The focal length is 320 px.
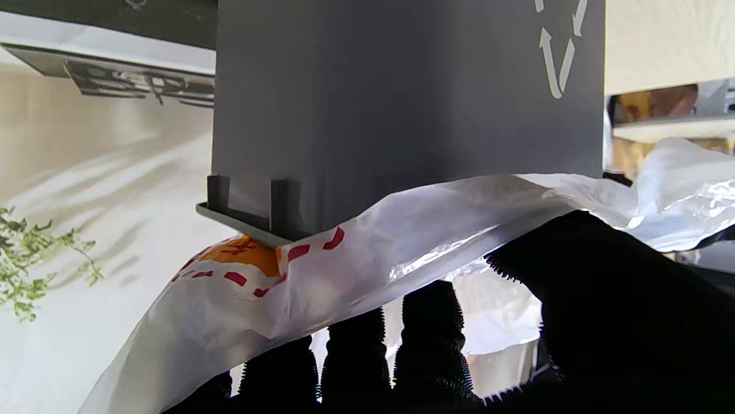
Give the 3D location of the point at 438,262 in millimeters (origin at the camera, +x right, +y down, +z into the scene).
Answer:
(16, 13, 73)

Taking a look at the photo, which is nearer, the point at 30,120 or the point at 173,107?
the point at 30,120

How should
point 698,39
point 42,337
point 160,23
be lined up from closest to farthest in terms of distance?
point 42,337 < point 160,23 < point 698,39

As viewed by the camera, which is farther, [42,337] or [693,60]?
[693,60]

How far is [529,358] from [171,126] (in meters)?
1.23

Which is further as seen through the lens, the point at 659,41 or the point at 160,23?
the point at 659,41

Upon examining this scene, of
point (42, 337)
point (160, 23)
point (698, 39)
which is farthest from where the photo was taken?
point (698, 39)

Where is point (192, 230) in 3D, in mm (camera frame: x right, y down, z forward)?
(-213, 29, 380)

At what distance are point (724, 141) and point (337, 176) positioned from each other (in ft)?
7.50

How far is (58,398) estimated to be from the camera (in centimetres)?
29.5

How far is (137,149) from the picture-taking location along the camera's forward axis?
34.8 centimetres

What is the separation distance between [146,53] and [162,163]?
0.13m

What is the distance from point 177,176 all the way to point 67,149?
101 mm

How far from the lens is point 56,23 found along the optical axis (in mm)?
307

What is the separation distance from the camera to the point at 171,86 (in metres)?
0.37

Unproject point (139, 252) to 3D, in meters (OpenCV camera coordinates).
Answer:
(-0.254, 0.051, 0.345)

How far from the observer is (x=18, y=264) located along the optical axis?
283mm

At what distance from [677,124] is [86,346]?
2.06 metres

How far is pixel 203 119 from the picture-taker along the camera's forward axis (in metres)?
0.39

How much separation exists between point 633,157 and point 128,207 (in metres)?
2.50

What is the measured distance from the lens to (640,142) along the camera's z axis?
194.7cm

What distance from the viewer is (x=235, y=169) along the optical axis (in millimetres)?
141

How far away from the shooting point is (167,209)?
0.36m
